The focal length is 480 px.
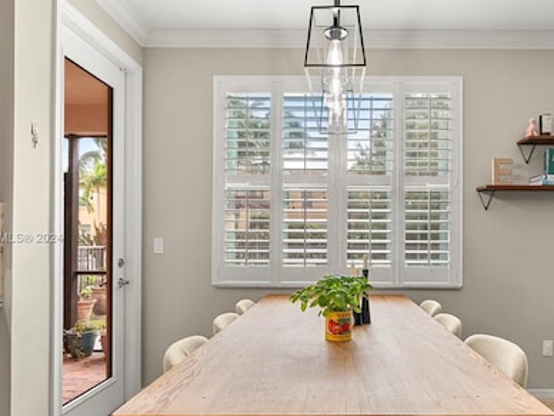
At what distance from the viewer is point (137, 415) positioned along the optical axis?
1.16m

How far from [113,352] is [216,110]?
6.19 feet

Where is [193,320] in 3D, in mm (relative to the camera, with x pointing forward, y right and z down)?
(3647, -615, 855)

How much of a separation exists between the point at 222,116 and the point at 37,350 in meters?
2.01

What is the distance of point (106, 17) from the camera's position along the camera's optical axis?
3.29 metres

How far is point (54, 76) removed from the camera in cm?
273

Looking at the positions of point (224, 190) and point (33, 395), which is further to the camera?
point (224, 190)

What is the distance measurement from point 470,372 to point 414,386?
25 cm

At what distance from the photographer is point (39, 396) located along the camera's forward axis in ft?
8.17

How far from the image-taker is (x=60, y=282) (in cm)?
268

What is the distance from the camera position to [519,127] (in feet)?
11.3

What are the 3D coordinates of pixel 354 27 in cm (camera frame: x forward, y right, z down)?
(290, 48, -108)

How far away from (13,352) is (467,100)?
3241mm

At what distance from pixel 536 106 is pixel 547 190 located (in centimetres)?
66

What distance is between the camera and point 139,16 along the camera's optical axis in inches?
139

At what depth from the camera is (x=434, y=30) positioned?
3.50 meters

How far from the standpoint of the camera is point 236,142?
3.69 metres

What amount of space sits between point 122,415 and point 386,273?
2598mm

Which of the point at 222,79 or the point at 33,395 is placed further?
the point at 222,79

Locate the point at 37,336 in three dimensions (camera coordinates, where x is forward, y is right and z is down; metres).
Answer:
(2.50, -1.17, 0.65)
